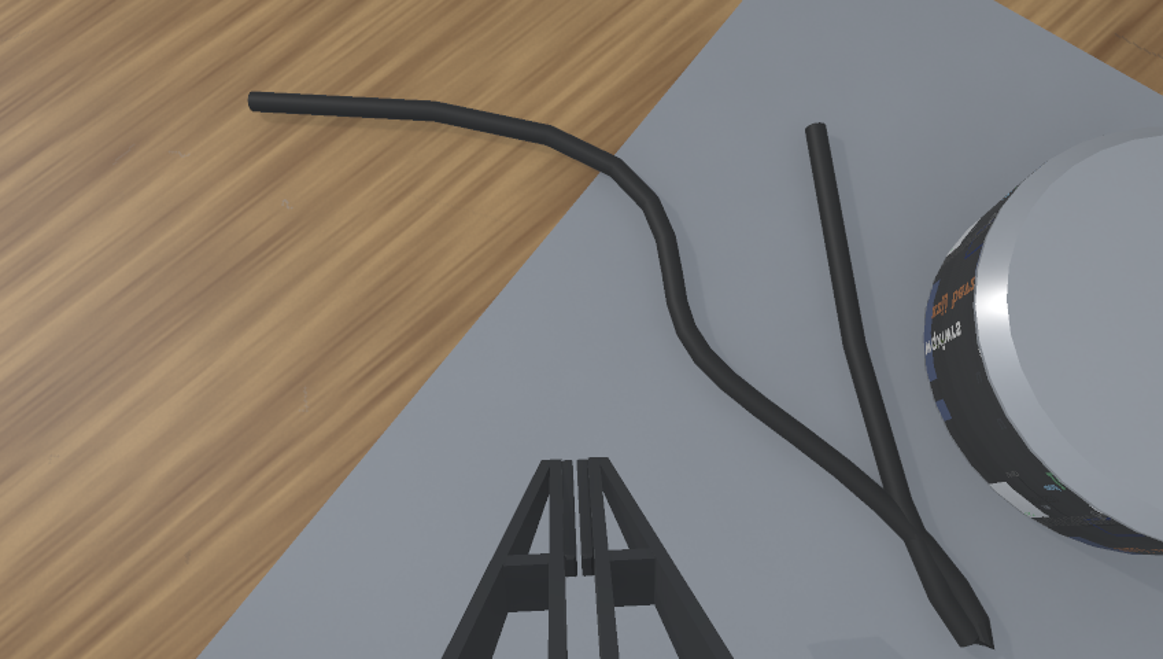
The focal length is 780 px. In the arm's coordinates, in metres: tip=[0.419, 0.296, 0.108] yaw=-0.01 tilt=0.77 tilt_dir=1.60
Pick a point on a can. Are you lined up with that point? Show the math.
Can: pixel (1062, 343)
Going straight down, the gripper lands at: (583, 486)
Error right in the picture ≈ 0.092 m
Error up in the picture ≈ 0.019 m
Picture right, in the arm's axes = (cos(yaw), sin(yaw)) = (cos(-0.01), sin(-0.01)) = (1.000, -0.010)
Picture up, in the arm's axes = (-sin(yaw), cos(yaw)) = (0.010, 1.000)
Move = error right · picture right + error up · picture up = 0.092 · (1.000, -0.010) + 0.019 · (0.010, 1.000) = (0.092, 0.018) m
New position = tip + move = (0.419, 0.296) + (0.092, 0.018) = (0.511, 0.314) m
Length of the move = √(0.092² + 0.018²) = 0.094 m
Lined up (within 0.02 m)? 0.094 ≥ 0.02, so no
